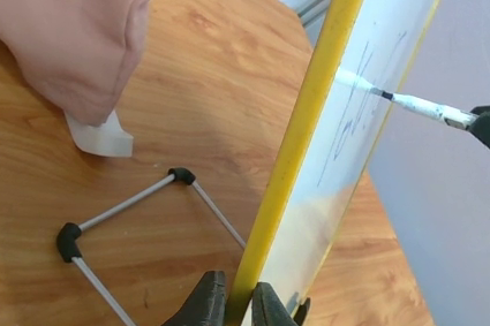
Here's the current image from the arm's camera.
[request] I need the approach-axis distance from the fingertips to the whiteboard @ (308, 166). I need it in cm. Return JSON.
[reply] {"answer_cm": 1.3}
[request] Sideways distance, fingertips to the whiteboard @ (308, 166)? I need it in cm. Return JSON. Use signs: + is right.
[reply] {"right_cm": 1.8}
